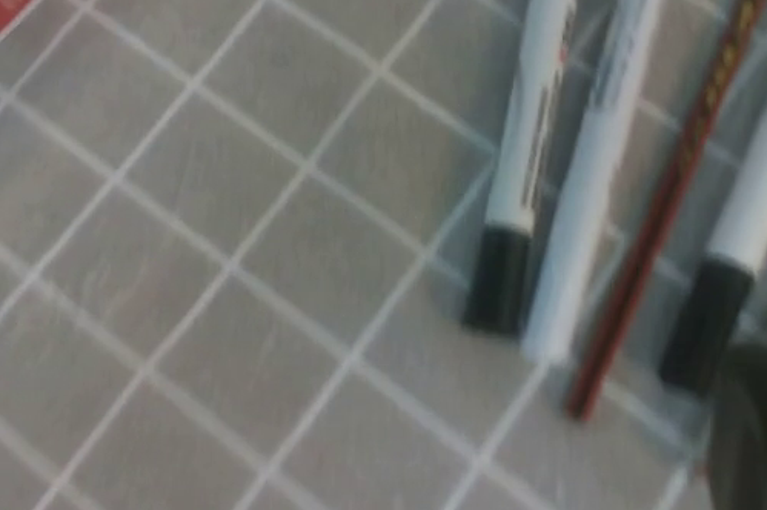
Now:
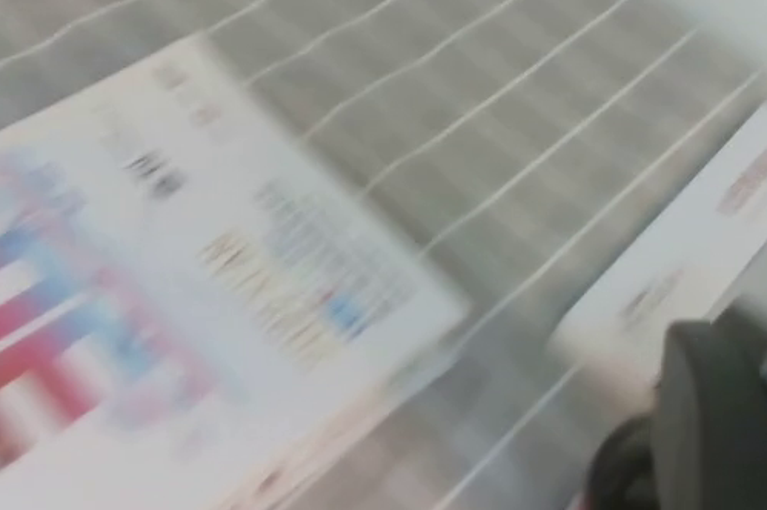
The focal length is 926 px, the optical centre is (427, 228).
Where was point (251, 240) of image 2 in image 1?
out of view
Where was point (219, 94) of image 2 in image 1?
out of view
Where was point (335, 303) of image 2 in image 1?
out of view
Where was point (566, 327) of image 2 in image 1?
out of view
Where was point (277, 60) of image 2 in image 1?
out of view
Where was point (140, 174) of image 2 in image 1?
out of view
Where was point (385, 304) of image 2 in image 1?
out of view
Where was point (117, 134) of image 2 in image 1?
out of view
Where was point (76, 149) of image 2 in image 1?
out of view
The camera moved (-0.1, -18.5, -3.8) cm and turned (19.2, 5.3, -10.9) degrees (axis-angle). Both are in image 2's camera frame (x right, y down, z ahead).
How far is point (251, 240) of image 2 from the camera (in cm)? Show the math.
Same point in image 1: out of view, so can't triangulate
Depth by eye ~ 43.4 cm
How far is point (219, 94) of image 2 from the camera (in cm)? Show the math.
Same point in image 1: out of view, so can't triangulate
Depth by eye ~ 48.4 cm
